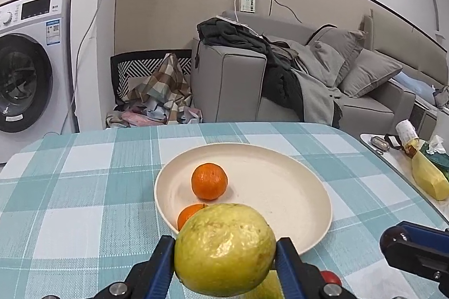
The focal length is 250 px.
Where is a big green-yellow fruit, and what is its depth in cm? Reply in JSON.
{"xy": [226, 247], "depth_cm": 10.8}
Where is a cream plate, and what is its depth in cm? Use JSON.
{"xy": [266, 179], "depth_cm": 38.3}
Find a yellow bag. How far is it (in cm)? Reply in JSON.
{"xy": [427, 175], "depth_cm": 60.7}
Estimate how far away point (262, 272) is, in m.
0.111
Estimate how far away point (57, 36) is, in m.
0.863
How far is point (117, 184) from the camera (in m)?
0.351
